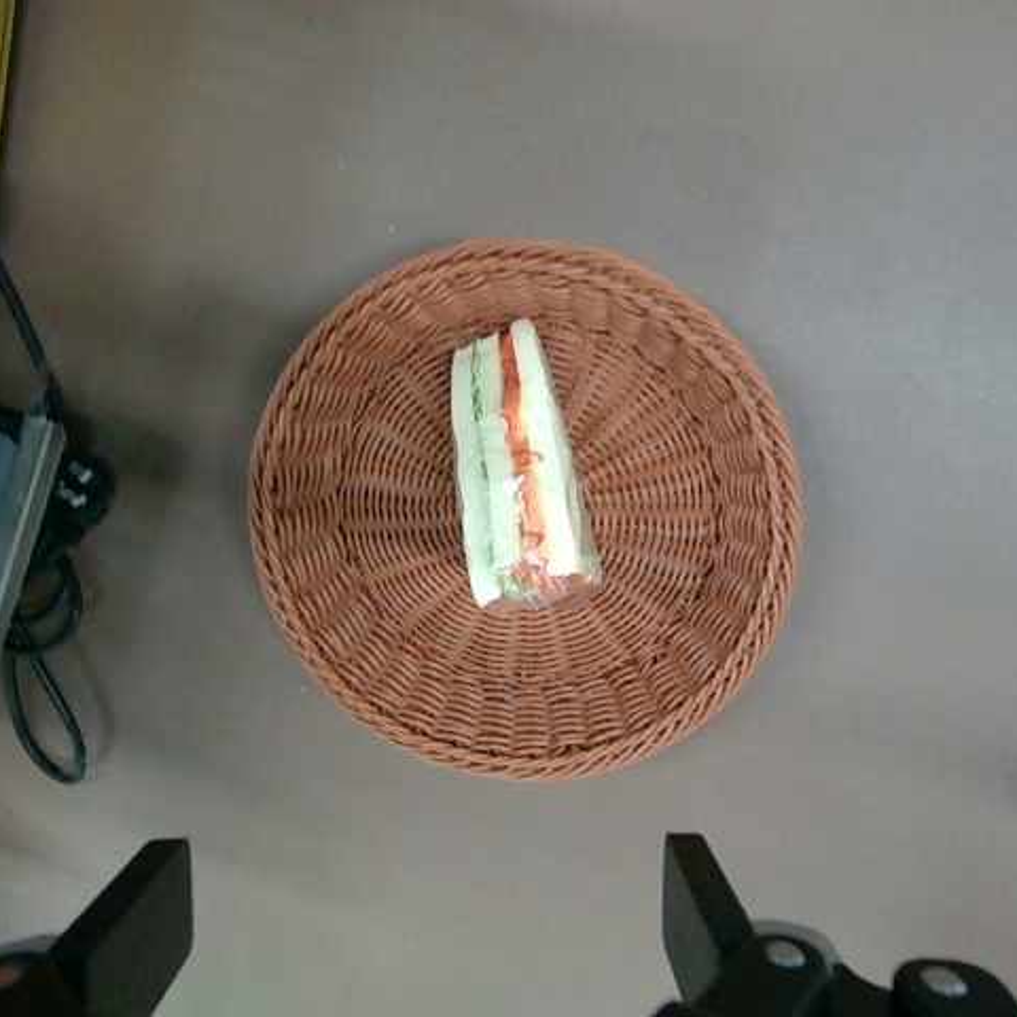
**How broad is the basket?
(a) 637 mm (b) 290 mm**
(b)

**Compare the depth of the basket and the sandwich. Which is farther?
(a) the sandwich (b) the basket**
(b)

